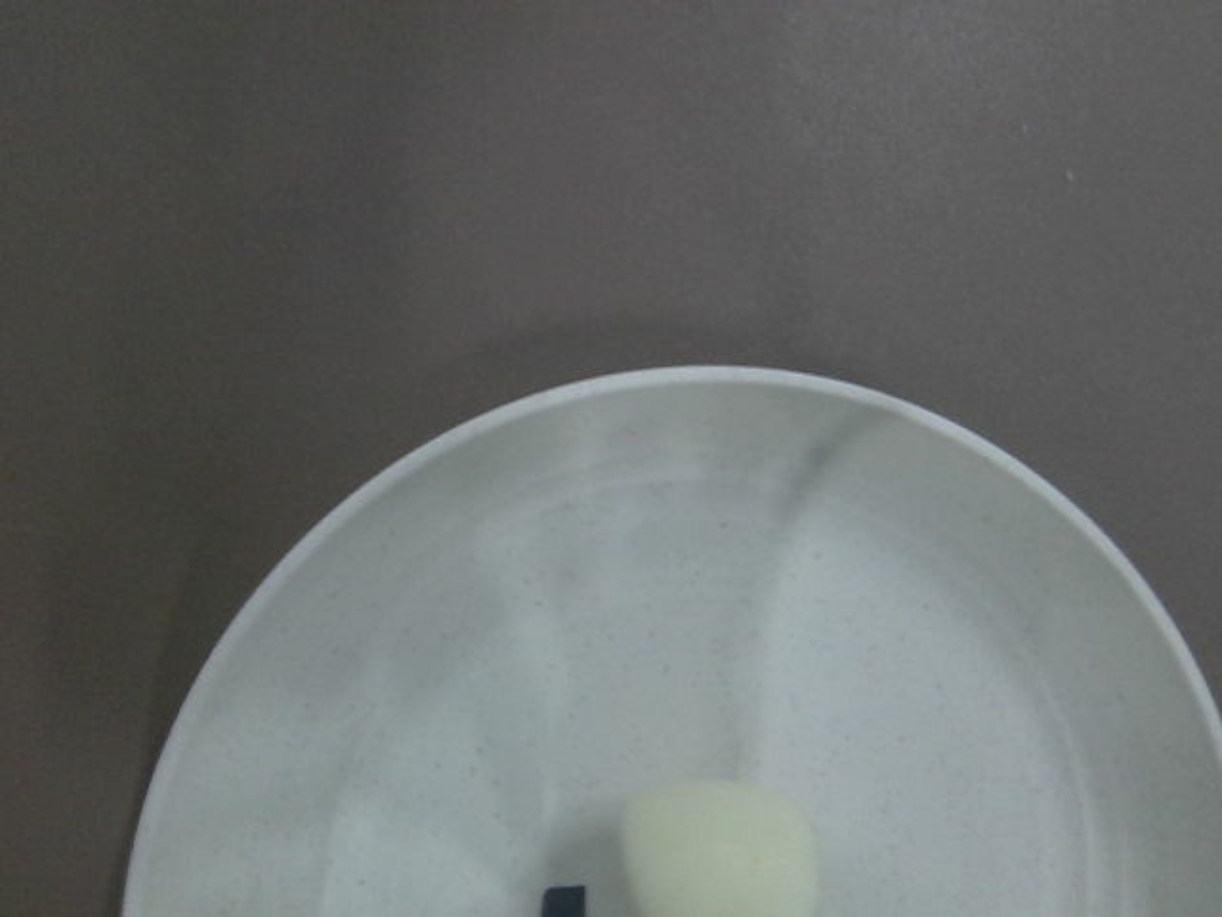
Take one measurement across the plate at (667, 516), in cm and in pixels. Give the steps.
Physical size: about 17.0 cm
Edges: (220, 642), (1182, 642)
Size in the image = 1182 - 220 = 962 px
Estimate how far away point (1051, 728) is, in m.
0.181
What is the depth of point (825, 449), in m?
0.168
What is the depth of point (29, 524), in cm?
17.0
